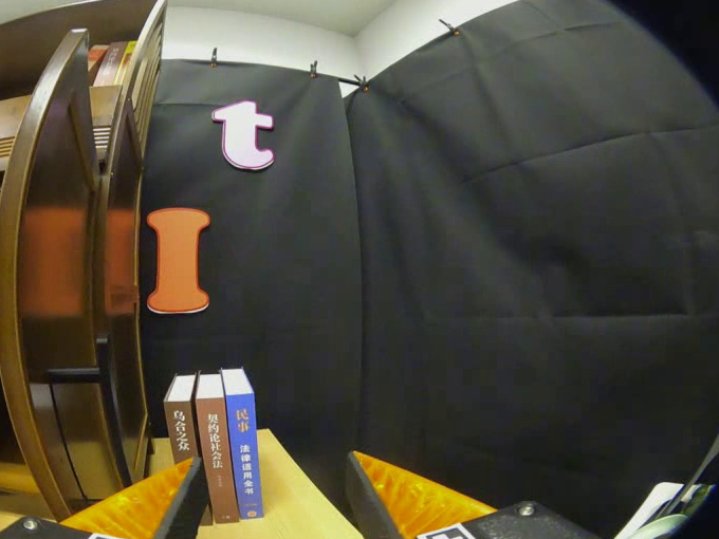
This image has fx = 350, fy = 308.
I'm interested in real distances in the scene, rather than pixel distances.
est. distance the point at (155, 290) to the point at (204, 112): 656 millimetres
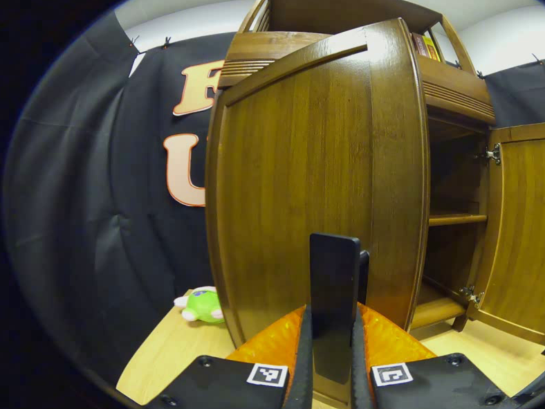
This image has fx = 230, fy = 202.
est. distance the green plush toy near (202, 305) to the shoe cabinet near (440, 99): 797 millimetres
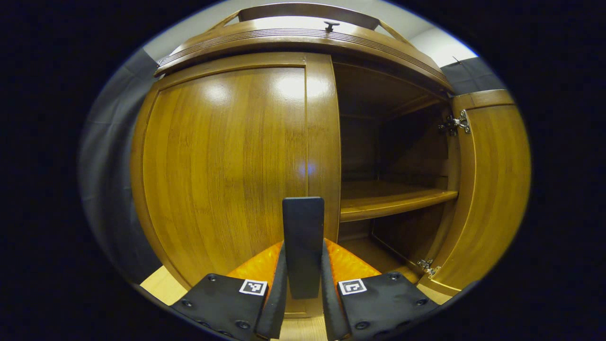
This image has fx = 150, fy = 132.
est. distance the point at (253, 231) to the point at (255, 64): 203 millimetres
